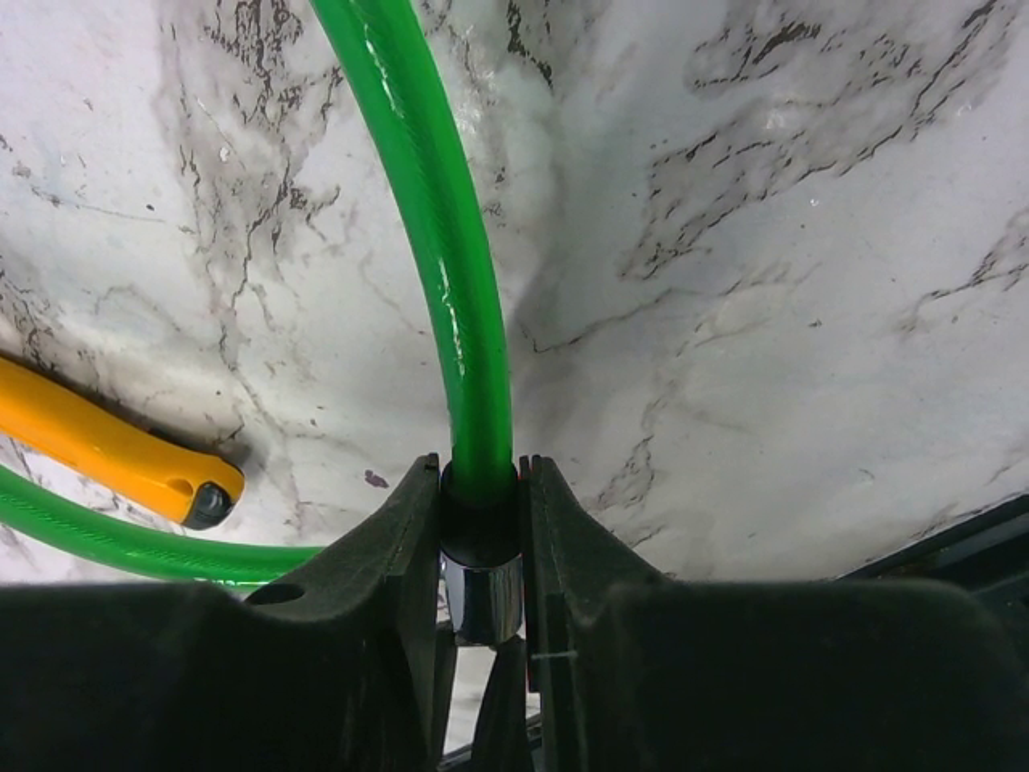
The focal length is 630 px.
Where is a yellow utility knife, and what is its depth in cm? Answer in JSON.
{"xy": [187, 486], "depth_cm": 20.7}
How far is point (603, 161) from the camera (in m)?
0.121
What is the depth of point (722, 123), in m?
0.111
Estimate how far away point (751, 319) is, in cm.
13.8
